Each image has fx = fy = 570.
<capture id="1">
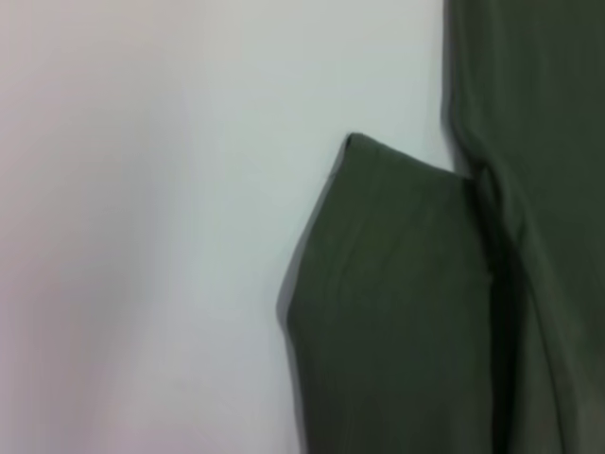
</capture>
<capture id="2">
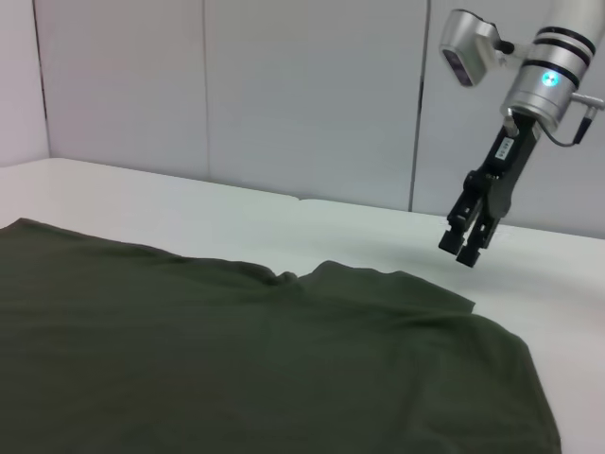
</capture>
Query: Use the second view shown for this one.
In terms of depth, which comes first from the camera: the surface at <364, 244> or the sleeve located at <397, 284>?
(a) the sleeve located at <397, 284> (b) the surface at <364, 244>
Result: (a) the sleeve located at <397, 284>
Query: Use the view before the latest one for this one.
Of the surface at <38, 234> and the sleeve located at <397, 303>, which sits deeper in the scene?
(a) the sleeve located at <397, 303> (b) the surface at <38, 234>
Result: (a) the sleeve located at <397, 303>
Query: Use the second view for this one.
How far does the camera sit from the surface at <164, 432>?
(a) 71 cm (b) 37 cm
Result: (b) 37 cm
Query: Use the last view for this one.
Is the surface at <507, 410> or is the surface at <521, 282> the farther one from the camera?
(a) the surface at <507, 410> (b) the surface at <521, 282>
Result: (b) the surface at <521, 282>
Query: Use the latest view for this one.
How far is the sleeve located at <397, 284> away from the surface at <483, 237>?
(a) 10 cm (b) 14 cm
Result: (a) 10 cm
